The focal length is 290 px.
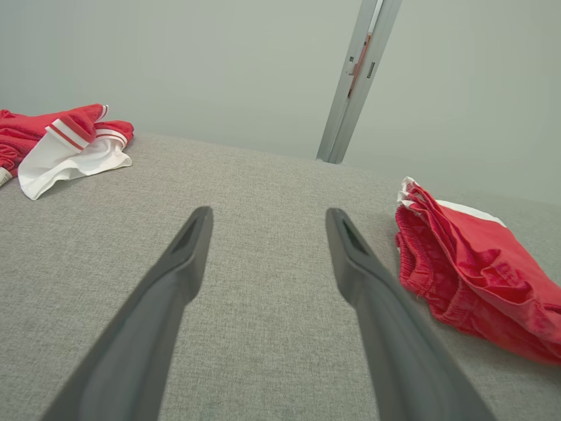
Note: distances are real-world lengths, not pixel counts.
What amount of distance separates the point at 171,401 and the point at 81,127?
0.275 meters

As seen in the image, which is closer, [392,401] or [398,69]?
[392,401]

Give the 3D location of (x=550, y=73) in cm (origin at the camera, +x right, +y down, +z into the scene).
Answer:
(63.5, -32.1, 67.4)

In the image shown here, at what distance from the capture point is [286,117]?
0.719m

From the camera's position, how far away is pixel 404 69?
66.4 centimetres

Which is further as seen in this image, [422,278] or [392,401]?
[422,278]

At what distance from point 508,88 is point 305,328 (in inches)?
31.67

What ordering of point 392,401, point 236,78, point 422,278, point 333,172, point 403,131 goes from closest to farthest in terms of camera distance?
point 392,401
point 422,278
point 333,172
point 236,78
point 403,131

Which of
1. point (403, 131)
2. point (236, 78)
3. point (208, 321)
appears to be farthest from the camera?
point (403, 131)

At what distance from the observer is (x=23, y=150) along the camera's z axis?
0.288 m

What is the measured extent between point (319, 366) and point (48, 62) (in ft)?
2.804

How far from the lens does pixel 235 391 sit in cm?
17.6

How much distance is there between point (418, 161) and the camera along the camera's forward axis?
79.7 centimetres

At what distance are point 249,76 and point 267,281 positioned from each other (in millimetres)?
566

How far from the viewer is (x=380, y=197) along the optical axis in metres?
0.397

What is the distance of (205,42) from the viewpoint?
614mm

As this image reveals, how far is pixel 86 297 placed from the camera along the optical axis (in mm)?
197

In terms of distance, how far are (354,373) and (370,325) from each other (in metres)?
0.156

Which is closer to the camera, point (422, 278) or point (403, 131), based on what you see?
point (422, 278)

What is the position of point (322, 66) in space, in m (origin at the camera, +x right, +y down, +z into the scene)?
(0.096, -0.333, 0.654)

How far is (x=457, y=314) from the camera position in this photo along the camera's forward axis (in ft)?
0.755

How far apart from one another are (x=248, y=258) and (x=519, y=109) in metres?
0.830

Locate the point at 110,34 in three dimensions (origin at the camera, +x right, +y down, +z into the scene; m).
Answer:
(-0.382, -0.396, 0.595)
